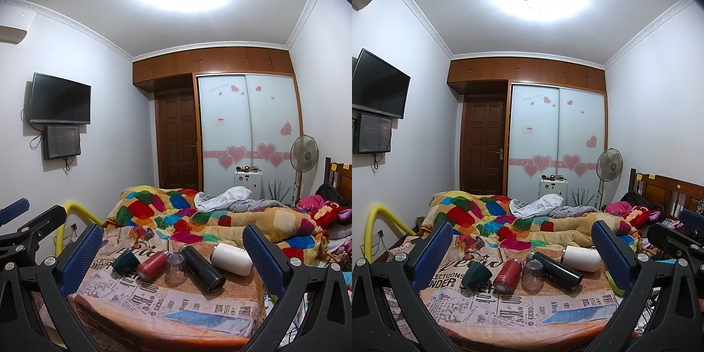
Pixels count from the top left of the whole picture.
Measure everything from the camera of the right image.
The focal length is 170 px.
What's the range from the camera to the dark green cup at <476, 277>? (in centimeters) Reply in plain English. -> In camera coordinates, the dark green cup at <476, 277> has a depth of 40.5cm.
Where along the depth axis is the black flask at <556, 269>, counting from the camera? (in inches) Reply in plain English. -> The distance between the lens and the black flask at <556, 269> is 17.9in.
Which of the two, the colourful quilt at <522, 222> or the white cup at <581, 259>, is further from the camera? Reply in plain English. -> Of the colourful quilt at <522, 222> and the white cup at <581, 259>, the more remote from the camera is the colourful quilt.
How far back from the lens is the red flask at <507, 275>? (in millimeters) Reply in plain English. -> From where the picture was taken, the red flask at <507, 275> is about 419mm away.
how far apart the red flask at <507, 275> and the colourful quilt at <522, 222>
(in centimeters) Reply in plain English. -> The actual distance between the red flask at <507, 275> and the colourful quilt at <522, 222> is close to 63.0cm.
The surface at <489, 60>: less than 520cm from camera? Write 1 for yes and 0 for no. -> 1
